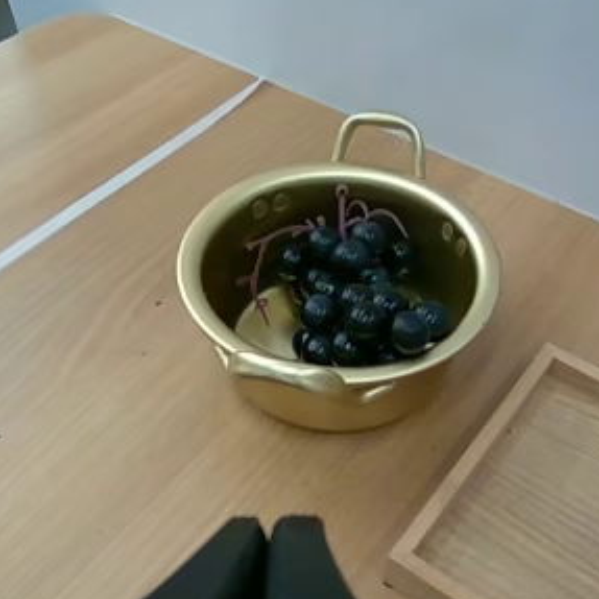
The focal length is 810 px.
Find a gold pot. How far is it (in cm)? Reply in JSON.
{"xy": [255, 351], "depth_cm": 36.4}
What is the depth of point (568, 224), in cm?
55.7
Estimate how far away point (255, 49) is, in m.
0.655
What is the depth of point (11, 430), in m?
0.422
